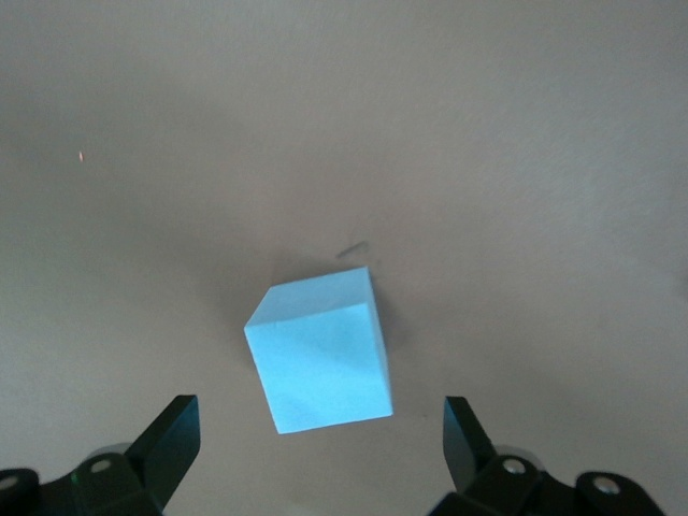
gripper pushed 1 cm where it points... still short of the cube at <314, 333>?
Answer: Yep
